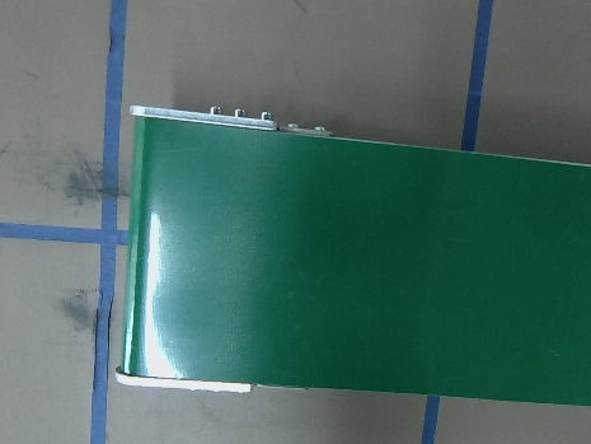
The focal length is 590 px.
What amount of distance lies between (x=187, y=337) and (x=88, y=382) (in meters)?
0.120

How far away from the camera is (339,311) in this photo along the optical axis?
1.146ft

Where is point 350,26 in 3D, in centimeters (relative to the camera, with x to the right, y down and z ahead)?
(3.7, -13.2, 40.2)

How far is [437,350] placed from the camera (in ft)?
1.154

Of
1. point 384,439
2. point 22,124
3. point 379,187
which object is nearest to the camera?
point 379,187

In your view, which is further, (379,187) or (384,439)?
(384,439)

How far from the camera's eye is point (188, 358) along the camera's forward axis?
1.145ft

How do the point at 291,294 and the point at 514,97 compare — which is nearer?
the point at 291,294

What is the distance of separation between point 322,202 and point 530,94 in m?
0.181

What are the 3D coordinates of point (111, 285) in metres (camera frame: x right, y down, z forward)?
(-0.128, 0.044, 0.416)

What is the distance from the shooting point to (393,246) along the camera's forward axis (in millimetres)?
347

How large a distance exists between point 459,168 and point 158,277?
0.188 meters

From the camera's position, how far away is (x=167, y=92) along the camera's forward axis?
40.4cm

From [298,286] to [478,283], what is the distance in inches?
4.31

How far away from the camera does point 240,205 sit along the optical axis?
34.4cm

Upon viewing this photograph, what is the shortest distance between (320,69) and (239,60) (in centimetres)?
5.5

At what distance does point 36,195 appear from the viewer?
1.342 ft

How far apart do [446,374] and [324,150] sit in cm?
15.5

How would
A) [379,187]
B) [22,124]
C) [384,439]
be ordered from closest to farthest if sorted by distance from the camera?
[379,187] < [22,124] < [384,439]

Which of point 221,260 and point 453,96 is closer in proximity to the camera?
point 221,260

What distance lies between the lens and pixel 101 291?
1.366 feet

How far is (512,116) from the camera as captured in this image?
1.347ft

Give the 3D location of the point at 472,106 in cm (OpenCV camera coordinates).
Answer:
(12.3, -8.1, 40.9)
